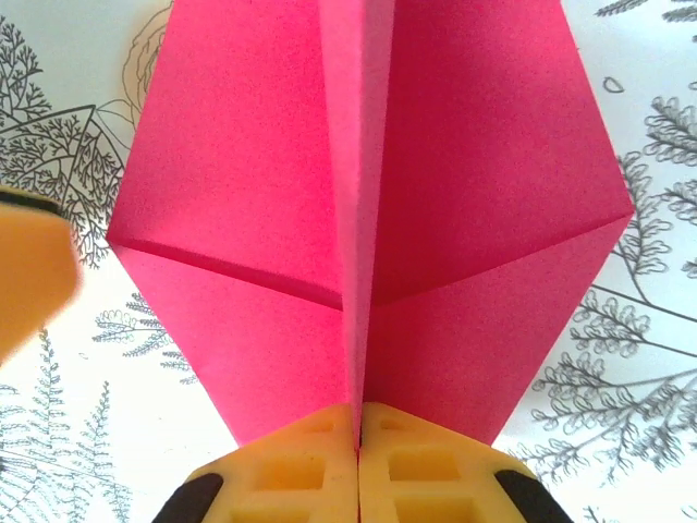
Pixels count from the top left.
In this image, the depth of the surface at (x=559, y=333) is roughly 9.4 centimeters.
In this image, the depth of the thin magenta-pink paper plane near (x=457, y=196) is roughly 8.7 centimeters.
The camera is separated from the surface at (x=636, y=406) by 9.6 centimeters.
The surface at (x=159, y=179) appears at a camera distance of 8.7 centimeters.
The distance from the camera to the surface at (x=456, y=123) comes out to 8.5 centimeters.
The surface at (x=159, y=179) and the thin magenta-pink paper plane near (x=457, y=196) sit about 6.1 centimeters from each other.
